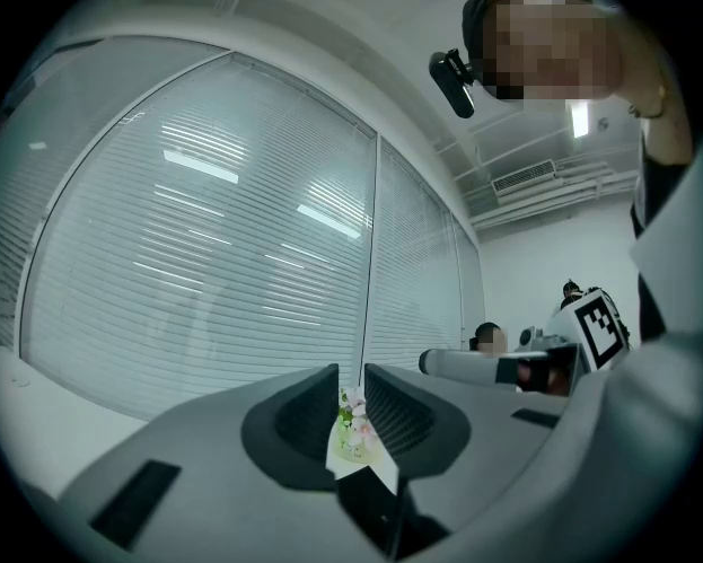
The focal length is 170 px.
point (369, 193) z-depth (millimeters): 797
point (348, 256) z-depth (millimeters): 647
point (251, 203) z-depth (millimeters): 438
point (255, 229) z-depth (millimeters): 441
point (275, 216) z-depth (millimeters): 488
